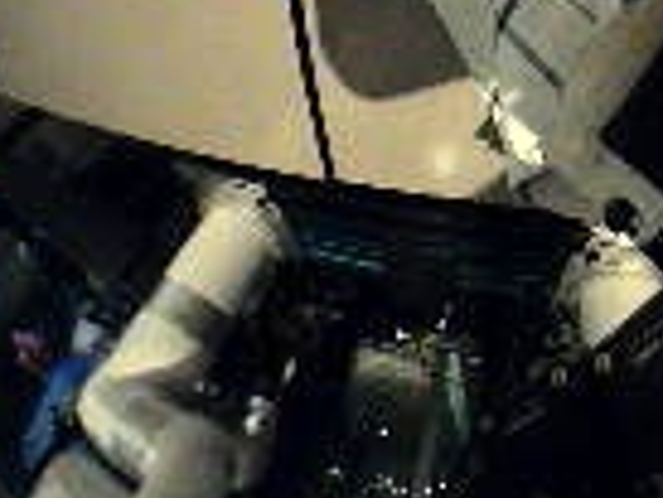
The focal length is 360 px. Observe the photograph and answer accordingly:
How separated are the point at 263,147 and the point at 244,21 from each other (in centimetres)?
10.4

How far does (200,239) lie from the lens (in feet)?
1.482

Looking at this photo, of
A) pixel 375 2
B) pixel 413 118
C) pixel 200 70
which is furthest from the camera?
pixel 200 70

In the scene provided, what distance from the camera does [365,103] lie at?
22.7 cm

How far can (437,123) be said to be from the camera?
8.44 inches

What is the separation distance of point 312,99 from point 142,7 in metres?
0.169

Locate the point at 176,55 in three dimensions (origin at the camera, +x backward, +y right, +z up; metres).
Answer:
(-0.273, -0.134, 0.141)

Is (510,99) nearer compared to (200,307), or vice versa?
(510,99)

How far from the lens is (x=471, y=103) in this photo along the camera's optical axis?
0.192m

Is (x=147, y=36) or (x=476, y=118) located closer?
(x=476, y=118)

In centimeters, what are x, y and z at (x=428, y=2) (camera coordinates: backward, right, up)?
(-15.3, 4.2, 12.3)

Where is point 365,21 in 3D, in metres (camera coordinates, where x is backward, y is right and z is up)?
(-0.179, 0.012, 0.123)

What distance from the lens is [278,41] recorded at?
0.216 m

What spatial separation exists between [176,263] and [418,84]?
350 mm

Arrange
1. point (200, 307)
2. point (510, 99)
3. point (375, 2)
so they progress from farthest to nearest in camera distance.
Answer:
point (200, 307) > point (375, 2) > point (510, 99)

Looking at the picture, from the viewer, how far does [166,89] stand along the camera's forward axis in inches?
12.22

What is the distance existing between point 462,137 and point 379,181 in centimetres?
7.8

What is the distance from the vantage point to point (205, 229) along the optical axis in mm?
461

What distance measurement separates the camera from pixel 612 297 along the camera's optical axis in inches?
12.17

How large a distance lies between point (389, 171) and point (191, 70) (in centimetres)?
17.8

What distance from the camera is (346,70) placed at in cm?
21.2

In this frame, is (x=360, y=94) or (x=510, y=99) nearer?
(x=510, y=99)

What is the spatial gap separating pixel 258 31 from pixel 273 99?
50mm
